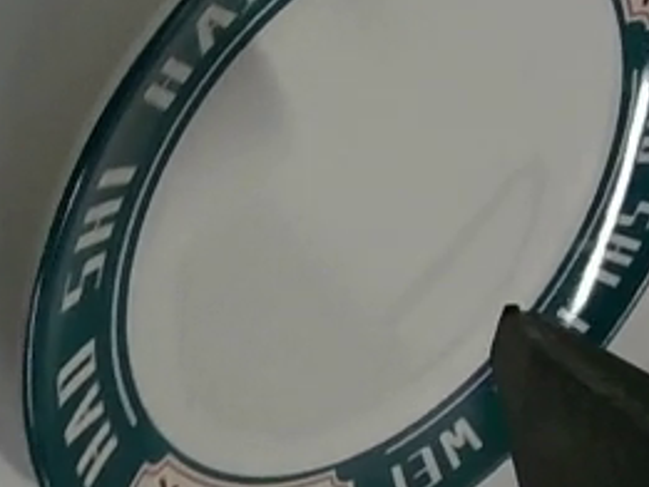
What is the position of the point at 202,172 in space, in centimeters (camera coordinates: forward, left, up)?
(16.6, 2.1, 1.2)

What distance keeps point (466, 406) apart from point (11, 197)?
0.15m

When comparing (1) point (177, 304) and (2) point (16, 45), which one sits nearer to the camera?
(2) point (16, 45)

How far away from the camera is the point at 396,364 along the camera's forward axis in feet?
0.77

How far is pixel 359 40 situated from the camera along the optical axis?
0.569ft

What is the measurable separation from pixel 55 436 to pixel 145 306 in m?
0.03

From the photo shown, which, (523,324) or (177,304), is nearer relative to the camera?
(523,324)

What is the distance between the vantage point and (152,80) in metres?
0.14

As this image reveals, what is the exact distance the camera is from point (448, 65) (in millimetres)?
192

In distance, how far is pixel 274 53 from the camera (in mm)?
163

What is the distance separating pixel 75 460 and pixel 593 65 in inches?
5.49

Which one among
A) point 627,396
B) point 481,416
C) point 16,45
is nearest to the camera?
point 627,396

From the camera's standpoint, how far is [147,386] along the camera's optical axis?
0.18m

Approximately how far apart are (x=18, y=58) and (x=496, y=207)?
0.12 meters

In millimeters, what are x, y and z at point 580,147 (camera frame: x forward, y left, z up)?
(234, -60, 23)

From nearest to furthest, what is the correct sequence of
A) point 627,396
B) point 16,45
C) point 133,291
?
point 627,396 → point 16,45 → point 133,291

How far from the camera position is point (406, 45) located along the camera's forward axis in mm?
181

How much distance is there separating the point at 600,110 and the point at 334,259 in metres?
0.08

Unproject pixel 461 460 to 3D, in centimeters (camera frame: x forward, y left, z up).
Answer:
(26.1, -3.5, -5.7)

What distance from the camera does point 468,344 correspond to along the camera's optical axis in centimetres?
24.9

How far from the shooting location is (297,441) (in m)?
0.22

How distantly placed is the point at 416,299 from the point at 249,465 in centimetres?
5.3

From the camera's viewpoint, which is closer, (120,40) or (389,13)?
(120,40)
